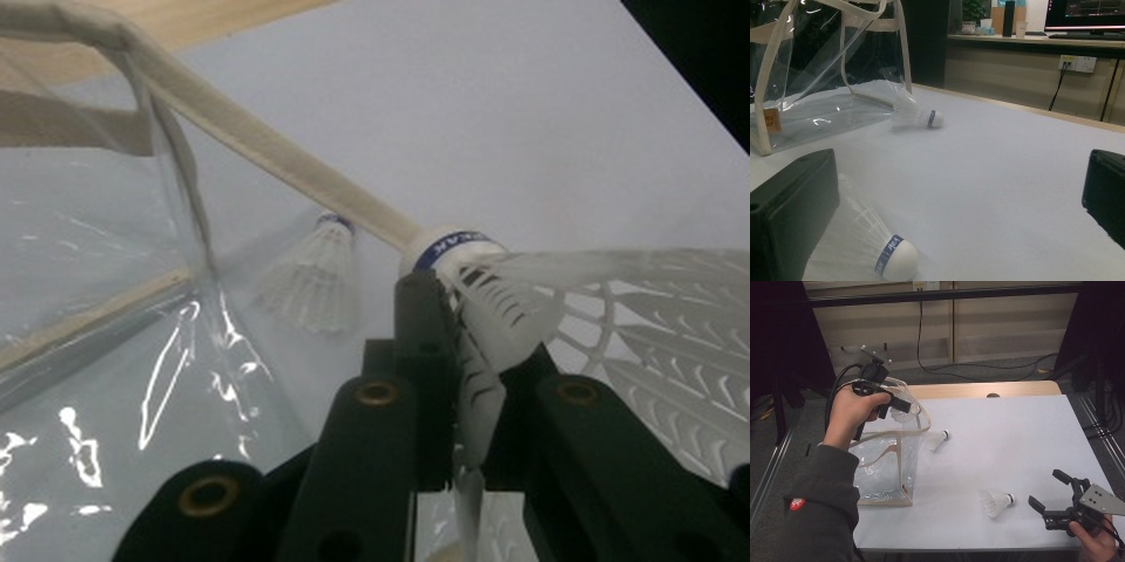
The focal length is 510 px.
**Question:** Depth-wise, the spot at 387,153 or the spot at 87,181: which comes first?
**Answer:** The spot at 87,181.

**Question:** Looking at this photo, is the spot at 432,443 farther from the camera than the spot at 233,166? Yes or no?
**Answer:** No.

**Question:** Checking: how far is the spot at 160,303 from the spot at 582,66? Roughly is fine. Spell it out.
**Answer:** Forty-two centimetres.

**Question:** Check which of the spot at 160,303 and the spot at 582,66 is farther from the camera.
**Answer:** The spot at 582,66.

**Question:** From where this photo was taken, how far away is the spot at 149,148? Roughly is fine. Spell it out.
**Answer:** Seventeen centimetres.

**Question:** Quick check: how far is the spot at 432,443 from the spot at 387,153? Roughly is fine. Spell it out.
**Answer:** Thirty-two centimetres.

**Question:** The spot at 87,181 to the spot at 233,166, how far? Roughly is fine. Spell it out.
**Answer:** Nine centimetres.

